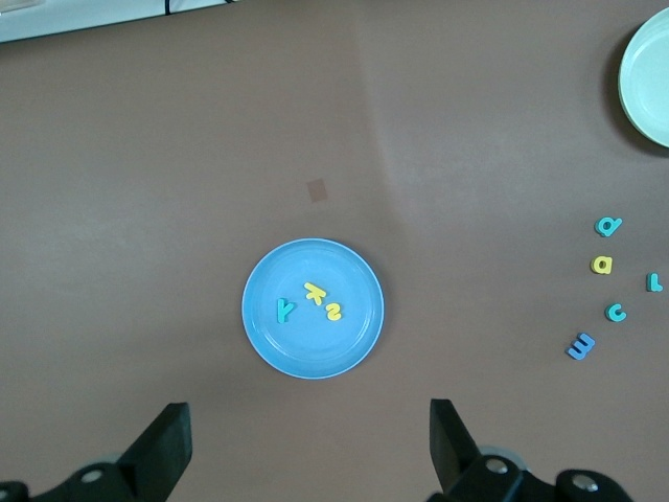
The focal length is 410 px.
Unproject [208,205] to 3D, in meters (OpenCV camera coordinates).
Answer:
(-0.187, -0.072, 0.585)

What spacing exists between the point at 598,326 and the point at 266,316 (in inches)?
18.87

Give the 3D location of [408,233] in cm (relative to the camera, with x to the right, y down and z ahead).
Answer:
(10.1, -3.1, 58.1)

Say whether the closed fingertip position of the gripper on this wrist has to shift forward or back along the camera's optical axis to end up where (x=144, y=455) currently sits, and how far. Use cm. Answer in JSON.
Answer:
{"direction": "back", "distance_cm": 5.0}

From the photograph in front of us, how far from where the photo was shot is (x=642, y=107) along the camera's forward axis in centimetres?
55.9

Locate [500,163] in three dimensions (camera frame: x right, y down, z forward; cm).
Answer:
(23.1, -13.1, 57.4)

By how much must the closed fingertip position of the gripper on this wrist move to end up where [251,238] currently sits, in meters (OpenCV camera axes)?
(-0.114, -0.086, 0.421)

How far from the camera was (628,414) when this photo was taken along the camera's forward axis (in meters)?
0.584

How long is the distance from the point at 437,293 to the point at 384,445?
237mm

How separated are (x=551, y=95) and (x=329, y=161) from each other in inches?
12.89

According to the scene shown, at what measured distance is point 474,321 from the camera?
58.4 cm

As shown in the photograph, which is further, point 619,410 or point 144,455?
point 619,410

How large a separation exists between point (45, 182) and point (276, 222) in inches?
13.61

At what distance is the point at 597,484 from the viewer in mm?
93

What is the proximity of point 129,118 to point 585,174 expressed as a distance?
0.661 m

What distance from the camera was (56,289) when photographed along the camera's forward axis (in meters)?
0.595

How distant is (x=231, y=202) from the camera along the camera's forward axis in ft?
1.916

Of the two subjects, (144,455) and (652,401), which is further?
(652,401)

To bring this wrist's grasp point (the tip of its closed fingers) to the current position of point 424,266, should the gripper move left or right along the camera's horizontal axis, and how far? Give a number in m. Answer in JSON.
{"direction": "right", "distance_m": 0.135}

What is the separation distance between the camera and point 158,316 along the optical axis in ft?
1.946

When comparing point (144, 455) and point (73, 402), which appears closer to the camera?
point (144, 455)

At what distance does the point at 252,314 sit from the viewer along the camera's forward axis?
22.56 inches

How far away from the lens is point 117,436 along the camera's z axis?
0.602 metres

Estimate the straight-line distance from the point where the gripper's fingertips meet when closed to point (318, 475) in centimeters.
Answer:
50.7

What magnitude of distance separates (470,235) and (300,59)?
0.350 m
